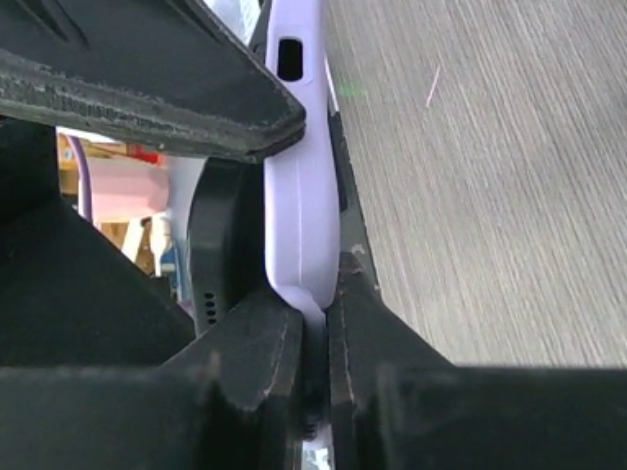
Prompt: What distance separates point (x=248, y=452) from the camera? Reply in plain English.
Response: The distance from the camera to point (x=248, y=452) is 4.9 cm.

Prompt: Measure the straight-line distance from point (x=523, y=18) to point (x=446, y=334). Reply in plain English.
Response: Measured point to point, point (x=523, y=18) and point (x=446, y=334) are 16.5 cm apart.

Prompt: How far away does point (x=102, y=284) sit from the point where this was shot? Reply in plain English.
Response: From where the picture was taken, point (x=102, y=284) is about 18.6 cm away.

